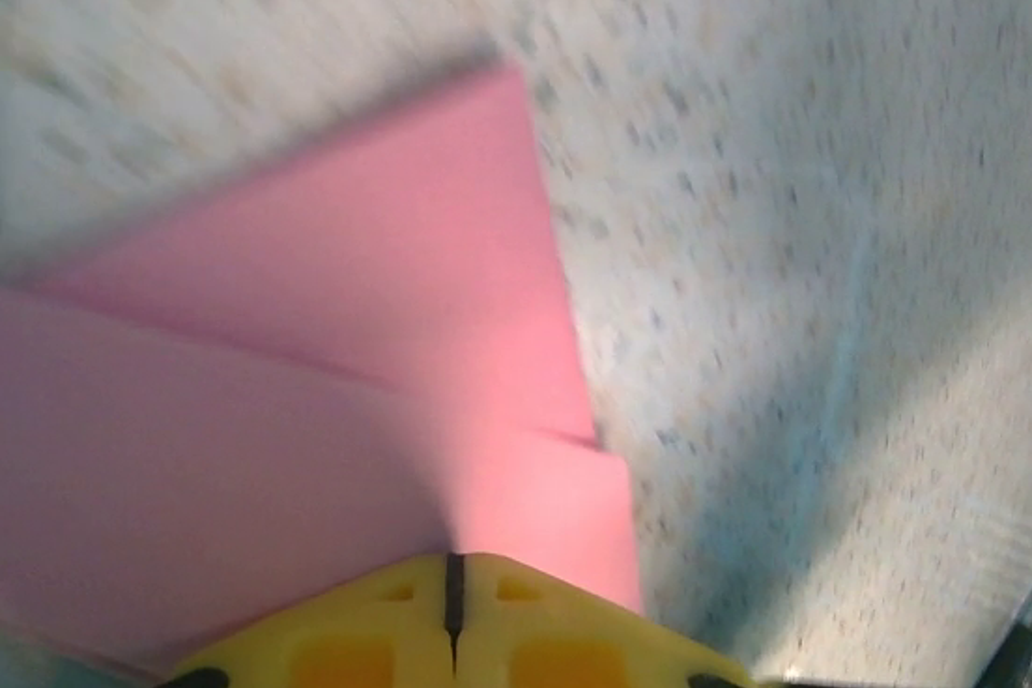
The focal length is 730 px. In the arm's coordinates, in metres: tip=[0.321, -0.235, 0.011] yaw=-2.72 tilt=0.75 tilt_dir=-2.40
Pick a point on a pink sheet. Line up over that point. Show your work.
Pink sheet: at (114, 488)
Going straight down, the gripper lands at: (441, 582)
Offset right in the image ~ -0.038 m
Offset up in the image ~ 0.027 m
Image right, in the arm's axes = (cos(yaw), sin(yaw)) = (cos(-2.72), sin(-2.72)) = (-0.912, -0.409)
Image up, in the arm's axes = (-sin(yaw), cos(yaw)) = (0.409, -0.912)
Move = offset right * image right + offset up * image up = -0.038 * (-0.912, -0.409) + 0.027 * (0.409, -0.912) = (0.046, -0.009) m
New position = tip + move = (0.321, -0.235) + (0.046, -0.009) = (0.367, -0.244) m
Length of the move = sqrt(0.046**2 + (-0.009)**2) = 0.047 m
Lined up to begin with (within 0.02 m)? 0.047 >= 0.02, so no
